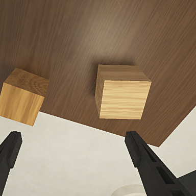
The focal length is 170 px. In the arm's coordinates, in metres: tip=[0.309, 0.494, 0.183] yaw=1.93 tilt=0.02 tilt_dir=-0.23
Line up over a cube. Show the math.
Cube: at (121, 91)
Where the gripper would land: (73, 66)
Error right in the picture ≈ 0.051 m
Error up in the picture ≈ -0.012 m
Picture right, in the arm's axes = (cos(yaw), sin(yaw)) = (cos(1.93), sin(1.93)) = (-0.352, 0.936)
Picture up, in the arm's axes = (-sin(yaw), cos(yaw)) = (-0.936, -0.352)
Move = error right × picture right + error up × picture up = 0.051 × (-0.352, 0.936) + (-0.012) × (-0.936, -0.352) = (-0.007, 0.052) m
Goal = tip + move = (0.309, 0.494) + (-0.007, 0.052) = (0.302, 0.546) m
Length of the move = √((-0.007)² + 0.052²) = 0.052 m
Lined up before moving (within 0.02 m)? 0.052 ≥ 0.02, so no
